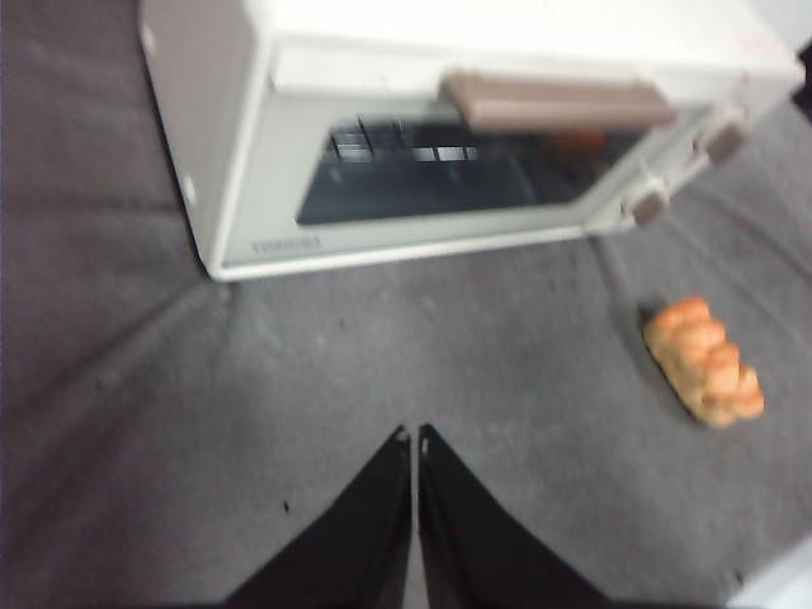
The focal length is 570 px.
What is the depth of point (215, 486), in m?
0.305
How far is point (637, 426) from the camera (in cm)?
44.1
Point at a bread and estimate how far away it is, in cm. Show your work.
Position in the image: (717, 387)
Endpoints: (666, 309), (741, 419)
Span in the image = √((741 − 666)² + (419 − 309)²) = 133 px
Physical span ≈ 10.0 cm
Depth = focal length × physical span ÷ span in the image = 570 × 10.0 ÷ 133 = 42.9 cm
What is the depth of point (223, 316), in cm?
35.4
